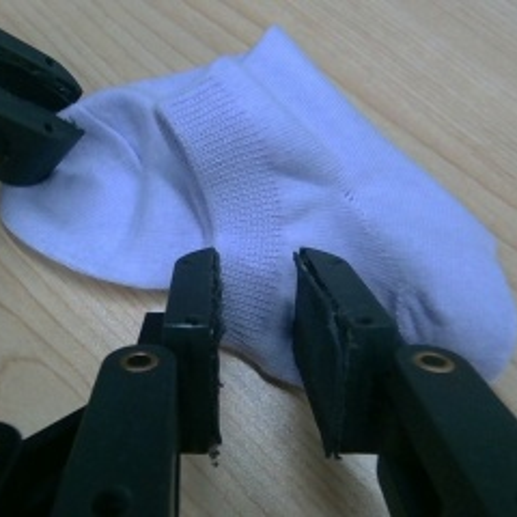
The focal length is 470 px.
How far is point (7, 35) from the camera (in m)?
0.12
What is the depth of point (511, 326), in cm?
8.3
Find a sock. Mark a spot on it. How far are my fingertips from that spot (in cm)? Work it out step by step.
Where the fingertips would meet: pixel (253, 285), depth ≈ 11.2 cm
Sock: pixel (229, 158), depth ≈ 9.4 cm
Forward = object depth - fingertip depth = 9.4 - 11.2 = -1.8 cm
Right of the fingertips ≈ -0.6 cm
Down from the fingertips ≈ -2.7 cm
Total distance = √(forward² + right² + down²) = √((-1.8)² + (-0.6)² + (-2.7)²) = 3.3 cm
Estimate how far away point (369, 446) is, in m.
0.07
